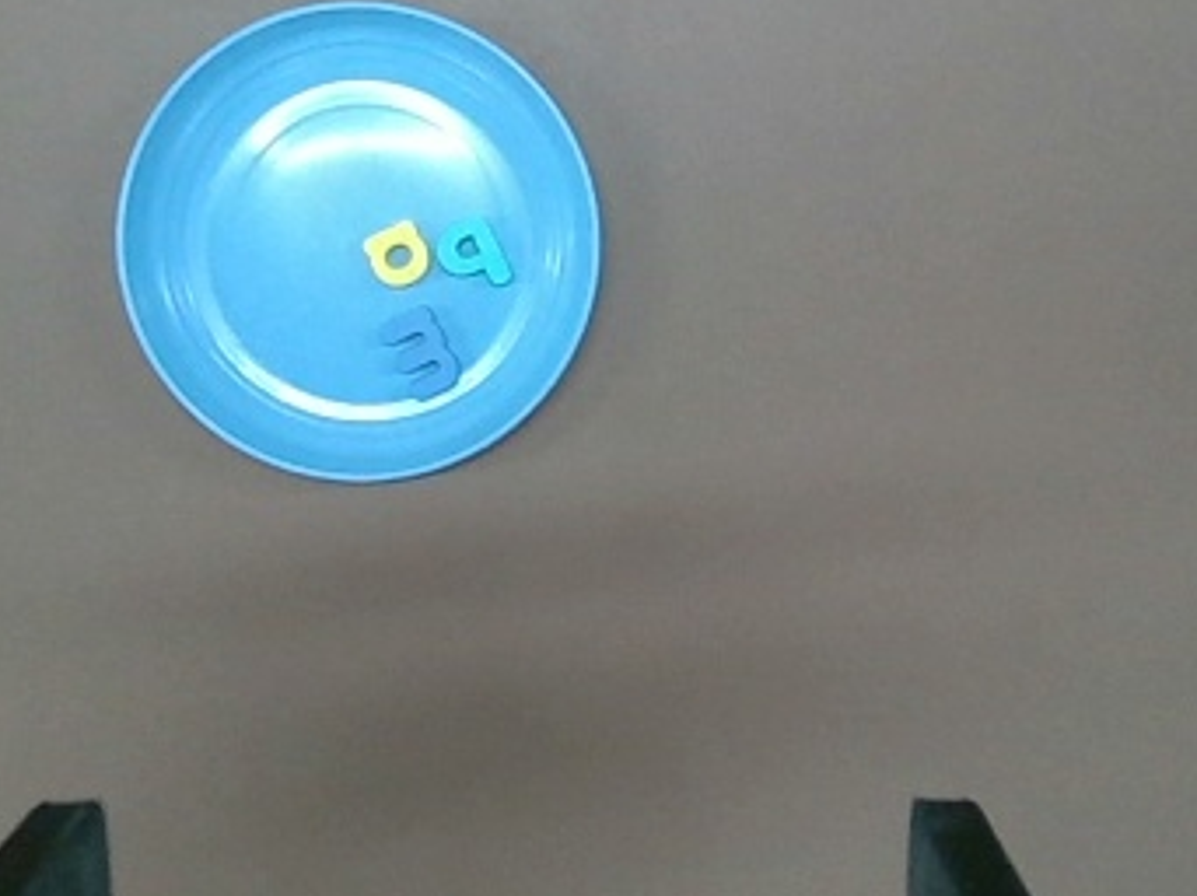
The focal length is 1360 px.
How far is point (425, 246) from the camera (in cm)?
57.6
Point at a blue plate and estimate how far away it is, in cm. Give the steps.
Position in the image: (358, 243)
Opposite edges: (117, 241), (596, 241)
Size in the image = 596 − 117 = 479 px
Real size ≈ 19.6 cm
Distance = focal length × real size / size in the image = 1360 × 19.6 / 479 = 55.6 cm
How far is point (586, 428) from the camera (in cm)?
59.5
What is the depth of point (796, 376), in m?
0.600
